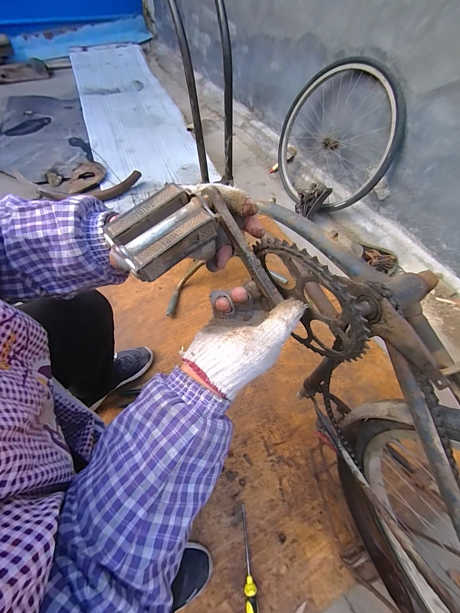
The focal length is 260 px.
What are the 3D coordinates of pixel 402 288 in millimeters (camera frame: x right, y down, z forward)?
(205, -22, 304)

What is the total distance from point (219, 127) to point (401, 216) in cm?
132.4

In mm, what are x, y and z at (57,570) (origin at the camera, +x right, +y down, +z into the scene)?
(-126, 193, 187)

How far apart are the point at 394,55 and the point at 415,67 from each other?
0.360ft

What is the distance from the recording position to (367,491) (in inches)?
17.88

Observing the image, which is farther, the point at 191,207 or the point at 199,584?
the point at 199,584

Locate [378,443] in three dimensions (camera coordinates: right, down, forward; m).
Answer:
(0.256, 0.237, 0.443)

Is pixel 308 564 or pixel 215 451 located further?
pixel 308 564

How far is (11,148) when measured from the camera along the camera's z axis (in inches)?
60.48

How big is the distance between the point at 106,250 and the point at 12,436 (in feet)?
0.64

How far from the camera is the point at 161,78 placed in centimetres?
211.2

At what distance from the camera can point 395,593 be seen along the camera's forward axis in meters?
0.56

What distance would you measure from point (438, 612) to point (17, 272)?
36.18 inches

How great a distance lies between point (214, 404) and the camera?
0.25 m

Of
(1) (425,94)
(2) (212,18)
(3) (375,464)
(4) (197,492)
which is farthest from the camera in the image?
(2) (212,18)

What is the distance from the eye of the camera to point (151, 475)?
20.8 cm

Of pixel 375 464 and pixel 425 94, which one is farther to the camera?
pixel 425 94

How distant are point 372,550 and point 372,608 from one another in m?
0.12

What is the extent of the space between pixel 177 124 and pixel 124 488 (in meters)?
2.05

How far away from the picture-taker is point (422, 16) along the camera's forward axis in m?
0.89

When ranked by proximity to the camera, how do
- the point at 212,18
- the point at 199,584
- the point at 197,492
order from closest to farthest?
1. the point at 197,492
2. the point at 199,584
3. the point at 212,18

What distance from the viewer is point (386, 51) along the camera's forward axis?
996 millimetres

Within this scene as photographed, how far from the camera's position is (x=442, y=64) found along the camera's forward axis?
882 millimetres
